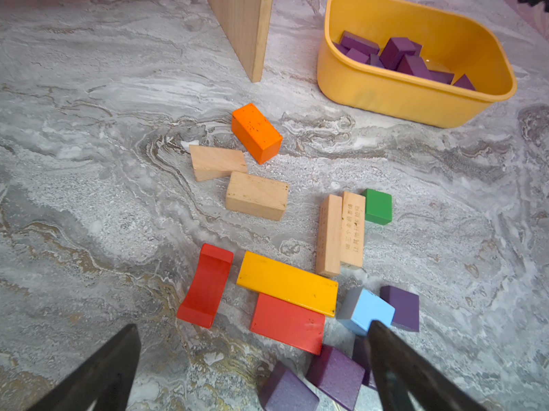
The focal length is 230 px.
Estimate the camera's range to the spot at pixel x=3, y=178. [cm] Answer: 21.0 centimeters
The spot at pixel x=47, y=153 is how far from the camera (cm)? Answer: 22.9 centimeters
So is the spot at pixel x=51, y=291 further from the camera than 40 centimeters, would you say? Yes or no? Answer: No
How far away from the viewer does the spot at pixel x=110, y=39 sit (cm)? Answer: 31.1 centimeters
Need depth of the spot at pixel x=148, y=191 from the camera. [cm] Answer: 23.5 centimeters
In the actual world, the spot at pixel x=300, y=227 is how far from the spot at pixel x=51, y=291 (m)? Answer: 0.234 meters
